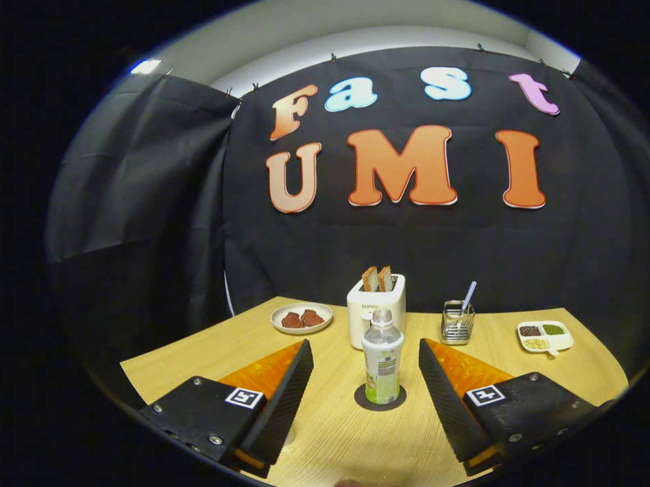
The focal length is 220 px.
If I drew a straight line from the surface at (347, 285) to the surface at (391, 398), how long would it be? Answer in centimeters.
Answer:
51.6
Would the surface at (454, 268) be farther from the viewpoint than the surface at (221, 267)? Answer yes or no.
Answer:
No
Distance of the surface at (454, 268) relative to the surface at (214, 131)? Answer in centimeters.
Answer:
146.8
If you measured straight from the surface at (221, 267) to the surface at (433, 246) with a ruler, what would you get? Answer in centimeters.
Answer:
103.8
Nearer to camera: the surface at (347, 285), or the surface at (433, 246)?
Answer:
surface at (433, 246)
